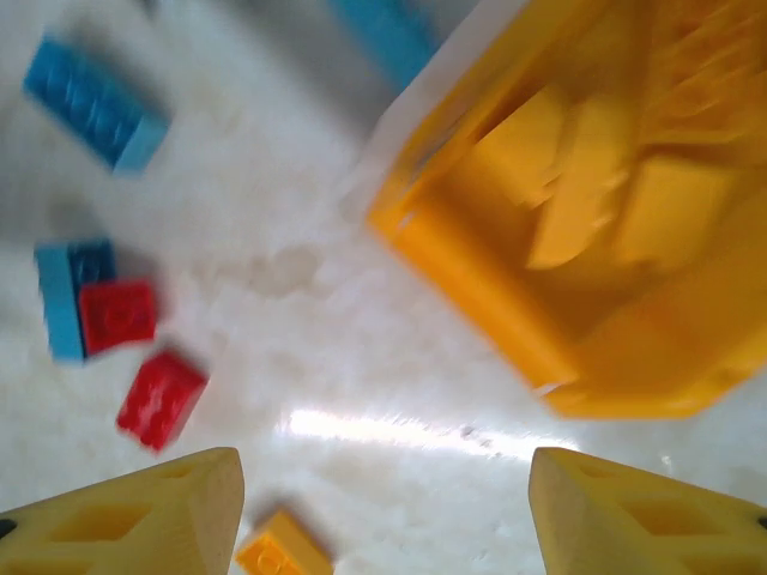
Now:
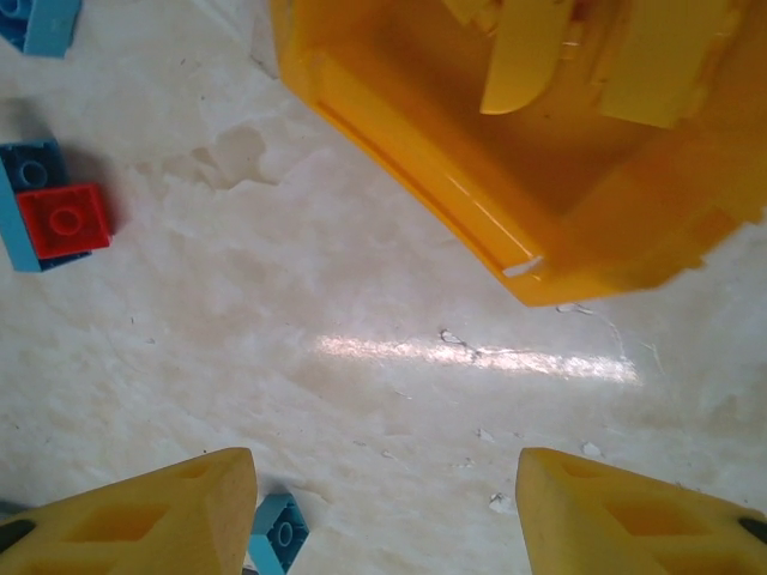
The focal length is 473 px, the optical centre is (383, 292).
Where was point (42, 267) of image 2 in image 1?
[85, 355]
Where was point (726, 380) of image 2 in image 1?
[710, 481]
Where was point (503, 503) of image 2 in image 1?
out of view
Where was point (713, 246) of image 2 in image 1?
[725, 393]
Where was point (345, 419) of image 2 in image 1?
[367, 513]
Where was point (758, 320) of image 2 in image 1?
[732, 432]
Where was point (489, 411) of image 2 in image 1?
[506, 506]
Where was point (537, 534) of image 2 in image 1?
on the gripper
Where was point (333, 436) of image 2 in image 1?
[353, 530]
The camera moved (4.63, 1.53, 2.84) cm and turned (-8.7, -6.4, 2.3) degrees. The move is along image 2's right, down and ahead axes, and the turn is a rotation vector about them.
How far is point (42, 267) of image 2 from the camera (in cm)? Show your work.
In image 1: (85, 355)
Lens distortion: small
Without the rotation = (85, 355) rotated by (8.7, 6.4, -2.3) degrees = (158, 291)
Shift in x = 158 - 42 = 116 px
Pixels from centre = 158 - 383 = -225 px
Depth = (focal length · move right - pixels from centre · move ahead) / shift = (473 · 4.63 - (-225) · 2.84) / 116 = (2189.99 - (-639)) / 116 = 2828.99 / 116 = 24.4 cm
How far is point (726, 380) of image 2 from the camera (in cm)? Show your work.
In image 1: (710, 481)
Lens distortion: small
Without the rotation = (710, 481) rotated by (8.7, 6.4, -2.3) degrees = (783, 400)
Shift in x = 783 - 726 = 57 px
Pixels from centre = 783 - 383 = 400 px
Depth = (focal length · move right - pixels from centre · move ahead) / shift = (473 · 4.63 - 400 · 2.84) / 57 = (2189.99 - 1136) / 57 = 1053.99 / 57 = 18.5 cm
